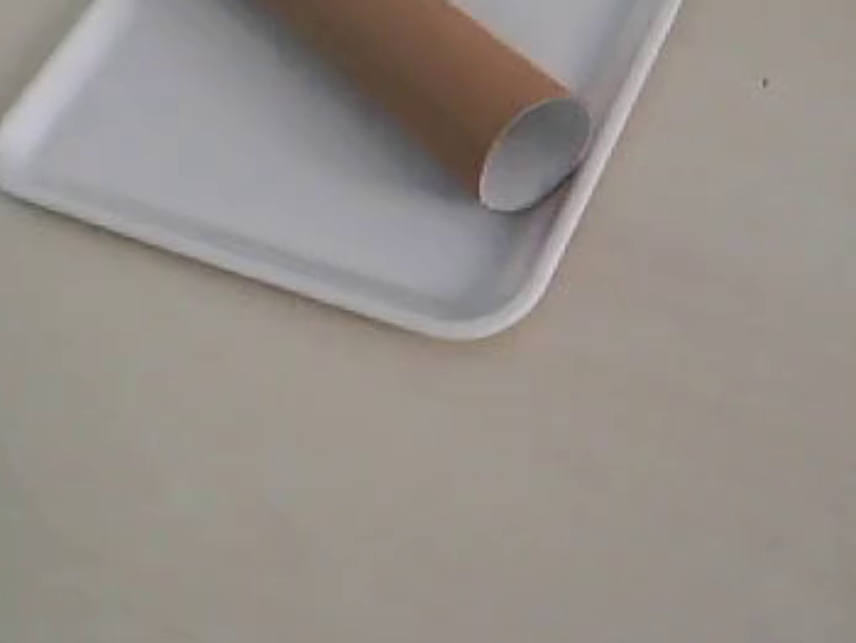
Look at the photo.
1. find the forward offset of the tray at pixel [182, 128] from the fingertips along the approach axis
38.4 centimeters.
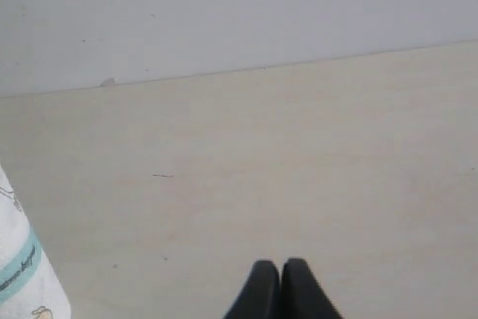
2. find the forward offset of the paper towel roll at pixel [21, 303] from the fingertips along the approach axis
14.7 centimeters.
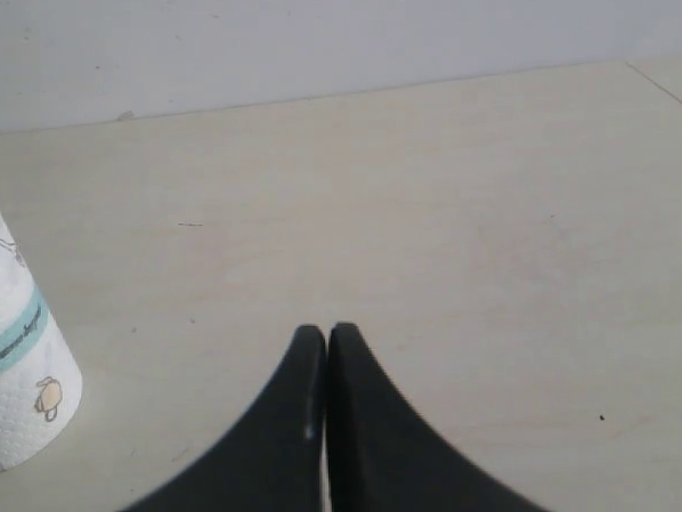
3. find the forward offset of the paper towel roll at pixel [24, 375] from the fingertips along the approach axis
14.7 centimeters.
